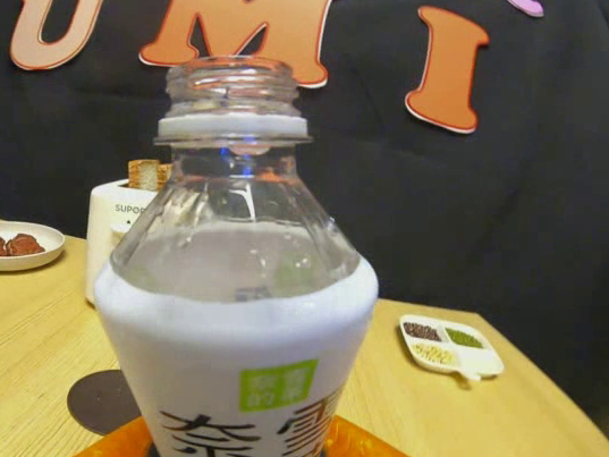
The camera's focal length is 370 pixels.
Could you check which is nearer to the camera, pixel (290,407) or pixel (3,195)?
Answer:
Closer: pixel (290,407)
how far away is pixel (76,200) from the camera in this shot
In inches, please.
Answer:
Roughly 24.4 inches from the viewpoint.
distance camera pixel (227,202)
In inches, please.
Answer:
Roughly 2.8 inches from the viewpoint.
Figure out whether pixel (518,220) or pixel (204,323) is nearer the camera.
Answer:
I'd say pixel (204,323).
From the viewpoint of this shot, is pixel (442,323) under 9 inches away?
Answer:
No.
